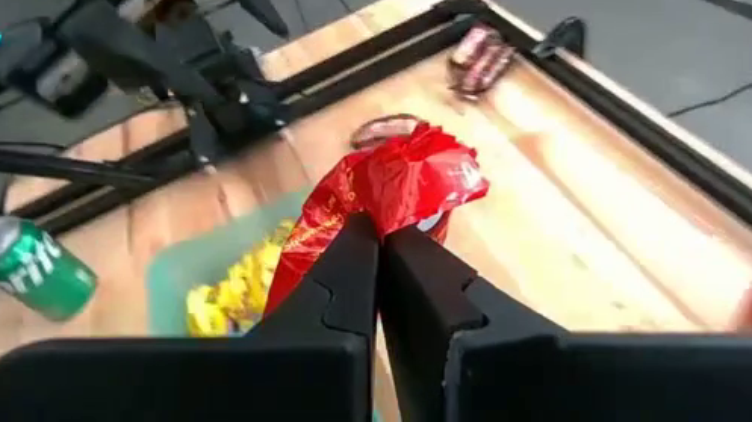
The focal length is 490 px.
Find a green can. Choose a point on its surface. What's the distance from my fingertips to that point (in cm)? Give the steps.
Where the fingertips would meet: pixel (382, 233), depth ≈ 10.9 cm
Green can: pixel (20, 262), depth ≈ 46.7 cm
Forward = object depth - fingertip depth = 46.7 - 10.9 = 35.8 cm
Right of the fingertips ≈ -31.2 cm
Down from the fingertips ≈ 9.0 cm
Straight-line distance = √(forward² + right² + down²) = √(35.8² + (-31.2)² + 9.0²) = 48.3 cm
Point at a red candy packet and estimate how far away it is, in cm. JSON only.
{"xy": [407, 179], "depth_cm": 10.2}
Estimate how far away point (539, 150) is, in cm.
51.5
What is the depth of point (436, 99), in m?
0.61
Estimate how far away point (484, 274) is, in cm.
44.0
